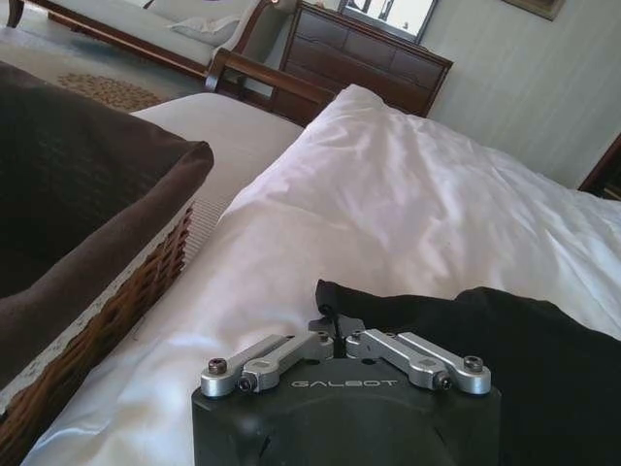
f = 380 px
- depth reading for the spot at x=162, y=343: 0.19 m.
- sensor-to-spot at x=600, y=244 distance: 0.72 m.
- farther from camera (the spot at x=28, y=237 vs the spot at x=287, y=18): The spot at x=287, y=18.
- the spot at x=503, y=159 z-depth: 1.26 m.
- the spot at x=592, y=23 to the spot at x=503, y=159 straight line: 2.41 m.
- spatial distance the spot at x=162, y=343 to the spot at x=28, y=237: 0.32 m.
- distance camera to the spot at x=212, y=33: 2.51 m.
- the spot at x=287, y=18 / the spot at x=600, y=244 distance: 2.64 m.
